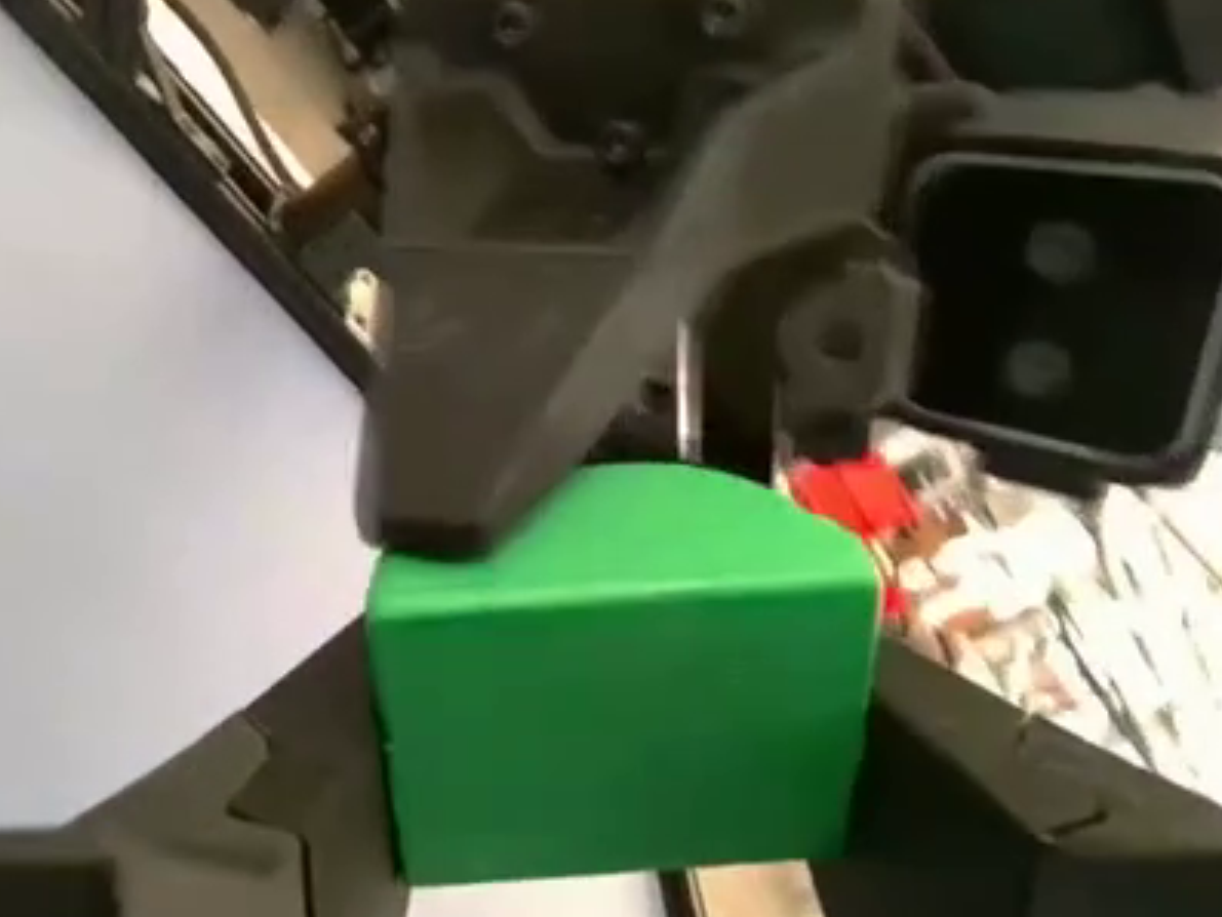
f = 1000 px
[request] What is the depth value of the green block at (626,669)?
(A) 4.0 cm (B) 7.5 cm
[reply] B
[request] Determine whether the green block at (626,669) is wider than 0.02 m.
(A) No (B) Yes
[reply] B
